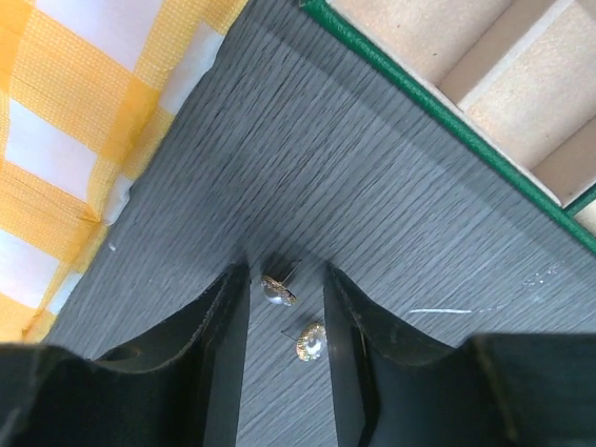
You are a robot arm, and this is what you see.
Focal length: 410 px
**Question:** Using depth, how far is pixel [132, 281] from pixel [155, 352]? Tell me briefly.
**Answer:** Close to 9.1 cm.

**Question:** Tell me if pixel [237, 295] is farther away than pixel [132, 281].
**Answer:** no

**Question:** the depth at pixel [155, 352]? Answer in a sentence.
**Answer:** The camera is 7.1 cm from pixel [155, 352].

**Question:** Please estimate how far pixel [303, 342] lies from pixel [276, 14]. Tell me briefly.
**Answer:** approx 11.2 cm

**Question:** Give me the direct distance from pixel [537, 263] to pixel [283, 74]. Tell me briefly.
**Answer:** Looks like 11.1 cm.

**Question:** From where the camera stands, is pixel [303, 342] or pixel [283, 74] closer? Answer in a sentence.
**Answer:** The nearer one is pixel [283, 74].

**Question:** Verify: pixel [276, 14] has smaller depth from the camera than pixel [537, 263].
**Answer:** yes

